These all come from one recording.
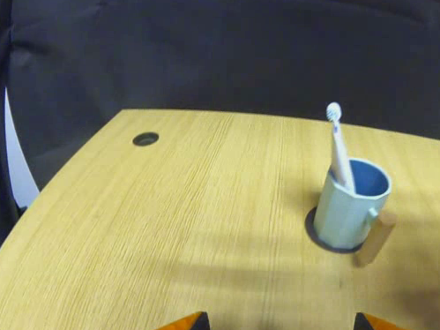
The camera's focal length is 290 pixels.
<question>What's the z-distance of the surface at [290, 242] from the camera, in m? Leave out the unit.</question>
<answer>0.289</answer>
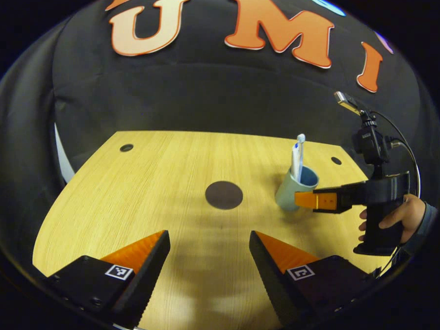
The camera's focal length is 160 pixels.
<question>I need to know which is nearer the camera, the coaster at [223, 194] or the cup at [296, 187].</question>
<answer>cup</answer>
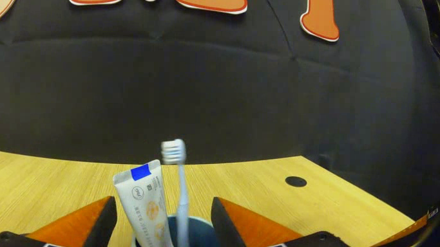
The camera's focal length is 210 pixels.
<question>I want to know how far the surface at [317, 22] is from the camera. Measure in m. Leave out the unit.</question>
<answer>0.410</answer>
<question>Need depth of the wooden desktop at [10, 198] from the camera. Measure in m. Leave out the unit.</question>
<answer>0.187</answer>
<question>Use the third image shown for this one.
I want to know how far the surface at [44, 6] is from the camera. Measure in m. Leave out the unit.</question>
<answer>0.225</answer>
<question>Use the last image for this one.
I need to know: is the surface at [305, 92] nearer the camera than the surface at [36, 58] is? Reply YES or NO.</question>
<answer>NO</answer>
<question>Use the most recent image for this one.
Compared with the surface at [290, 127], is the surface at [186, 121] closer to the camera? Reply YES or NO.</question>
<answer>YES</answer>
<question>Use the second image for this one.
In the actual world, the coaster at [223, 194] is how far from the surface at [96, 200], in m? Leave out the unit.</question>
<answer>0.301</answer>
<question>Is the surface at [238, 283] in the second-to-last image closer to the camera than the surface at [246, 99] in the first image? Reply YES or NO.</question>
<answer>YES</answer>
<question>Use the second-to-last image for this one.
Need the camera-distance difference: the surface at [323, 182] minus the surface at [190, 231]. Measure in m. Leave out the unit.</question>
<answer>0.135</answer>
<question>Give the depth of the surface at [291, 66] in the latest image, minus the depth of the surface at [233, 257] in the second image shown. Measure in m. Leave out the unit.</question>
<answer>0.230</answer>
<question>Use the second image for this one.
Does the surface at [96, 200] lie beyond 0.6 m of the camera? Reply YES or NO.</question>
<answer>NO</answer>
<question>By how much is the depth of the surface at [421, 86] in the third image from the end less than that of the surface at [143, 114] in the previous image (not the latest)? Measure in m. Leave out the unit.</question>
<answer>0.115</answer>
